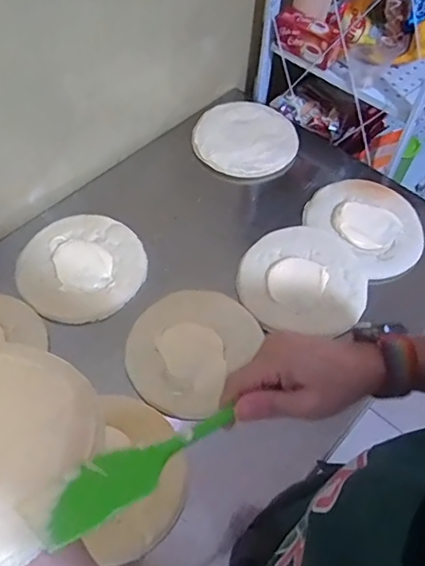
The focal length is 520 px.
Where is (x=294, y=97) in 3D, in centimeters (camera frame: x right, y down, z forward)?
(16.7, -38.4, 105.4)

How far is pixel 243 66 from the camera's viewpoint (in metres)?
1.033

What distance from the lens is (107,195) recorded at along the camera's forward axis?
3.089ft

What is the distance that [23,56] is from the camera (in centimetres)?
70.2

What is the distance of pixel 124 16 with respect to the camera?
0.836m

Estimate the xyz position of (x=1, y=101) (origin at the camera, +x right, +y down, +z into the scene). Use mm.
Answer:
(-297, -257, 704)

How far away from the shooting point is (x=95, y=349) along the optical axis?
746 mm

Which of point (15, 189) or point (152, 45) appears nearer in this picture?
point (15, 189)

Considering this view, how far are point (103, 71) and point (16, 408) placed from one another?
667 mm

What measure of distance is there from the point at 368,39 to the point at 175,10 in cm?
36.2

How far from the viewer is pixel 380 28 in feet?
3.130

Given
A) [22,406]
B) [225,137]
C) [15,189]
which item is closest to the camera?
[22,406]

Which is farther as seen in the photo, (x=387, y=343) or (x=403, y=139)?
(x=403, y=139)

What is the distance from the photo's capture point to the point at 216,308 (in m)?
0.776

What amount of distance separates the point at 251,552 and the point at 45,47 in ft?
2.287

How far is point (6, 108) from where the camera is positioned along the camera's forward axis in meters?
0.717

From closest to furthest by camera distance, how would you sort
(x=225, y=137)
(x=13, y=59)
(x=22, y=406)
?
(x=22, y=406) → (x=13, y=59) → (x=225, y=137)

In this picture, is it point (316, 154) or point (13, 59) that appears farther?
point (316, 154)

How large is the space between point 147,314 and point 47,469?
0.446 m

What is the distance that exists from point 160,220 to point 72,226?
0.173 metres

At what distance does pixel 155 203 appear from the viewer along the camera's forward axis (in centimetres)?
95.5

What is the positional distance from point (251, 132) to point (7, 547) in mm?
855

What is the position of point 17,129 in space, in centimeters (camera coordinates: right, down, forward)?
(-29.4, -23.3, 75.7)
